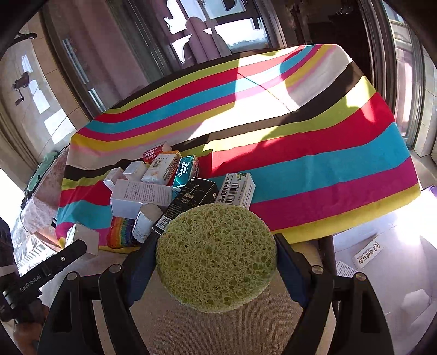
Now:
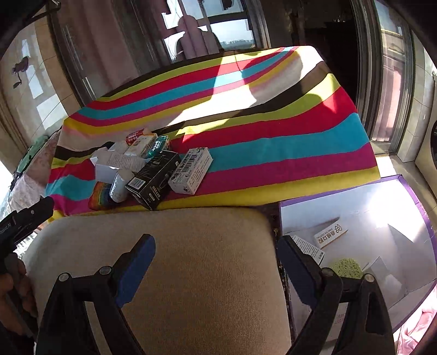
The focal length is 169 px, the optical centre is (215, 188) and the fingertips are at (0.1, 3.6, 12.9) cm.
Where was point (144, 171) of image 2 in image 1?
[175, 208]
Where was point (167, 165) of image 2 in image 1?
[204, 200]
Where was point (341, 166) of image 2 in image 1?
[389, 187]
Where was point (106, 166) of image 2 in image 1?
[124, 200]
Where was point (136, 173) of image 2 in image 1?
[164, 209]
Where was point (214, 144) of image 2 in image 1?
[251, 165]
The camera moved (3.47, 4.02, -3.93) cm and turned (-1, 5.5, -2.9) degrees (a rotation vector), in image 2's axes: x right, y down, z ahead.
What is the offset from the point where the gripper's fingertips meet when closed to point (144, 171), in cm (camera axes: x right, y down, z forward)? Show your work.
Match in image 1: (175, 208)
Lens distortion: small
Corrected for the turn = (175, 208) rotated by (1, -5.5, 2.9) degrees = (157, 203)
Parallax in y = 203 - 171 = 32 px
Pixels from centre = 203 - 188 = 15 px
Depth = (focal length * move down - pixels from centre * move ahead) / parallax = (169 * 4.02 - 15 * (-3.93)) / 32 = (679.38 - (-58.95)) / 32 = 738.33 / 32 = 23.1 cm
Right of the camera ~ -10.4 cm
Down from the camera ~ -2.5 cm
From the fingertips = (right, down, depth) - fingertips = (-10.4, -2.5, 23.1) - (0.1, 3.6, 12.9) = (-10.5, -6.1, 10.2) cm
Between the fingers? no
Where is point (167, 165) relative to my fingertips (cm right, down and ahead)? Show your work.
Match in image 1: (204, 200)
Lens distortion: small
Corrected for the turn = (204, 200) rotated by (1, -5.5, 2.9) degrees = (187, 196)
Parallax in y = 196 - 165 = 31 px
Pixels from centre = 196 - 188 = 8 px
Depth = (focal length * move down - pixels from centre * move ahead) / parallax = (169 * 4.02 - 8 * (-3.93)) / 31 = (679.38 - (-31.44)) / 31 = 710.82 / 31 = 22.9 cm
Right of the camera ~ -6.8 cm
Down from the camera ~ -3.2 cm
From the fingertips = (right, down, depth) - fingertips = (-6.8, -3.2, 22.9) - (0.1, 3.6, 12.9) = (-6.9, -6.8, 10.0) cm
Between the fingers? no
